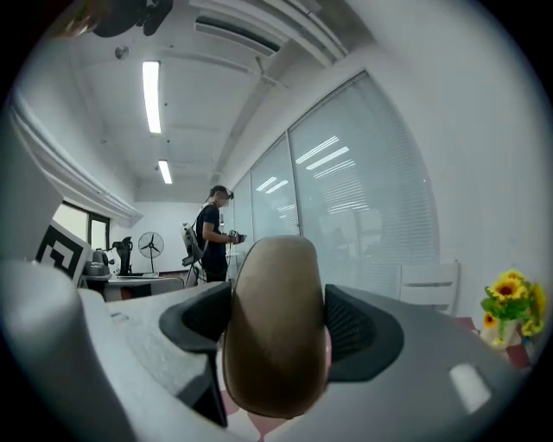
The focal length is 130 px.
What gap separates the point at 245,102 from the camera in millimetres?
1777

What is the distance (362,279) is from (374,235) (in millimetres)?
327

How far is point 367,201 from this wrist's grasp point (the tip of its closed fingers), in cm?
93.7

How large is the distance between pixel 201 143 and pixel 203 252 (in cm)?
295.0

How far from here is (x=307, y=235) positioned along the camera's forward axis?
48.76 inches

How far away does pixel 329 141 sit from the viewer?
3.286ft

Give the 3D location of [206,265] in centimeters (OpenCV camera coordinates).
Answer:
(-72.8, 44.2, 119.3)

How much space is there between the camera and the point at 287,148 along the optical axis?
1458 mm

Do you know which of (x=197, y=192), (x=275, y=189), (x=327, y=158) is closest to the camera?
(x=327, y=158)

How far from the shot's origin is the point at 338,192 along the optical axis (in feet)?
3.184

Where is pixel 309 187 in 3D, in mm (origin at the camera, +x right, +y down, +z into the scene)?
(304, -327, 1206)

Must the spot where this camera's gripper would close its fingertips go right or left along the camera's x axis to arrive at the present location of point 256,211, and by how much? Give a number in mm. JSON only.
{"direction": "left", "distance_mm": 346}

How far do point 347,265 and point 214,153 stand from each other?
3855mm

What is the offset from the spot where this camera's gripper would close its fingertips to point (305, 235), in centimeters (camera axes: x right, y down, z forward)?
(27.6, 7.7, 114.9)

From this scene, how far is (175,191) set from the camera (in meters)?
3.860

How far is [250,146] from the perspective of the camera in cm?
229.7

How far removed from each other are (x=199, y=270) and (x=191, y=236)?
1.219 ft

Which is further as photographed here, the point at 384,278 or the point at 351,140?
the point at 351,140

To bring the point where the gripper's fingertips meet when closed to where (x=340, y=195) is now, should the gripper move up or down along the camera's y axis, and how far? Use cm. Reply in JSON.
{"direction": "up", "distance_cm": 25.9}

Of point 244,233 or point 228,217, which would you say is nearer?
point 244,233

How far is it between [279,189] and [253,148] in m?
1.208

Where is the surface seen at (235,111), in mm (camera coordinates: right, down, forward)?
(-792, -2060, 1949)

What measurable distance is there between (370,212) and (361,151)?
0.452 metres

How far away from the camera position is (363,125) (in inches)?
29.30

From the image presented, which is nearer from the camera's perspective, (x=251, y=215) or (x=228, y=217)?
(x=251, y=215)

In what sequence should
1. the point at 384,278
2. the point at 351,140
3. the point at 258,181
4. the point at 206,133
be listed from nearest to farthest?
the point at 384,278 → the point at 351,140 → the point at 258,181 → the point at 206,133

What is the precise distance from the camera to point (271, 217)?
1.734 meters
